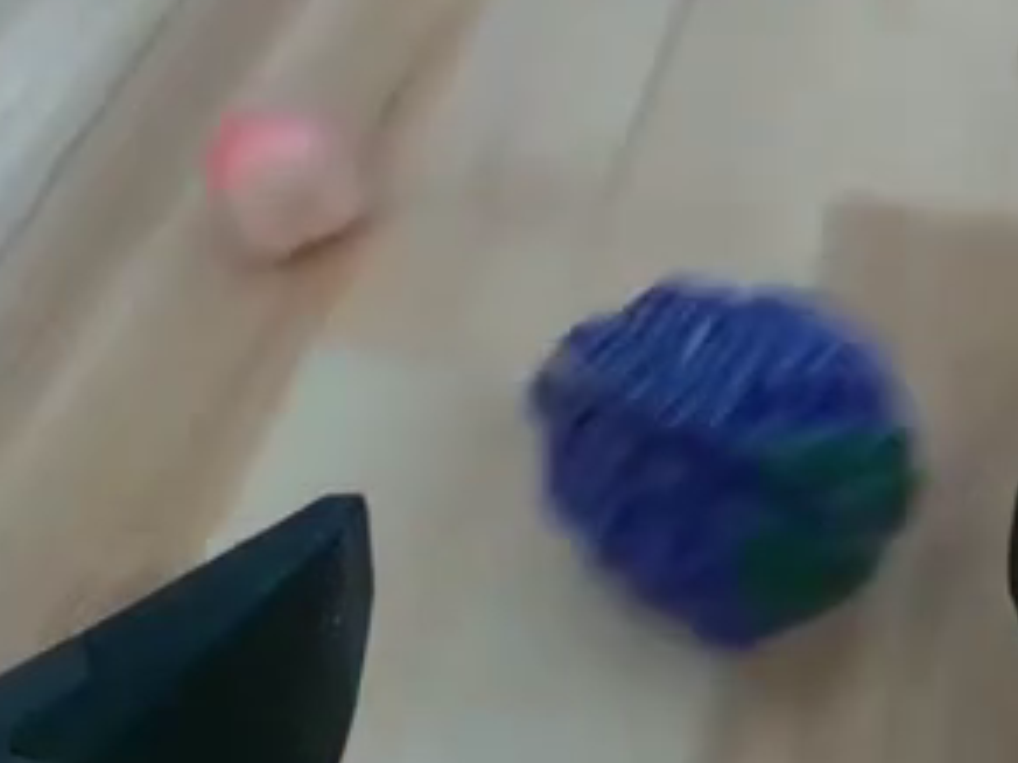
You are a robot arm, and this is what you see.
Q: If a scanner swept across the photo starting from its left edge, which would it reach first, the grapes near (725, 460) or the pink fruit near (285, 173)?
A: the pink fruit
Q: Imagine walking toward the camera from a point far beyond both objects along its line of sight. Which would you reach second, the pink fruit near (285, 173) or the grapes near (725, 460)?
A: the grapes
Q: To move the grapes near (725, 460) toward the middle of the image, do I slide it left or right?
A: left
Q: If this were one lens of a stereo pair, which would show the smaller disparity between left and right images: the grapes near (725, 460) or the pink fruit near (285, 173)?
A: the pink fruit
Q: Plotting raw top-origin pixel (x, y) centers on a standard y-up chart, which point sits nearer the chart's top, the grapes near (725, 460) or the pink fruit near (285, 173)?
A: the grapes
